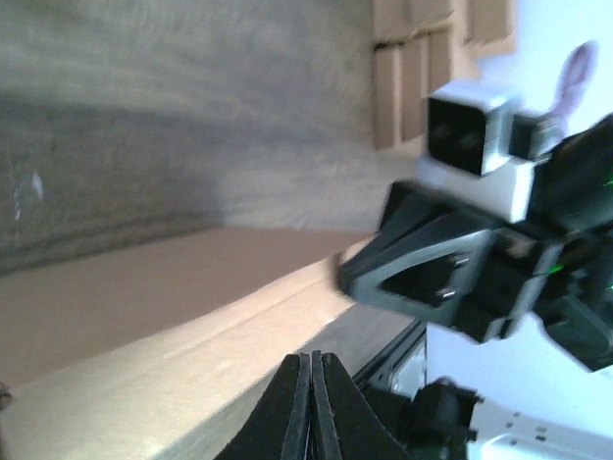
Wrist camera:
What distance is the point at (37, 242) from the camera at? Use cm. 19.8
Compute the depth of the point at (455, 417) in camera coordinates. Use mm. 427
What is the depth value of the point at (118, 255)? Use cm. 22.1
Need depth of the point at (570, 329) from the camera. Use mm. 262
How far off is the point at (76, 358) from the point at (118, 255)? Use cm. 14.3
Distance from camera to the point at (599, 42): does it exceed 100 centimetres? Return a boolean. false
